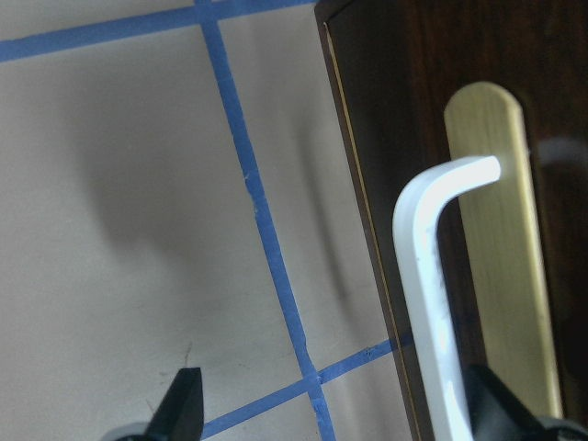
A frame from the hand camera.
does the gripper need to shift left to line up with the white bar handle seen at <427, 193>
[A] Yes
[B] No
B
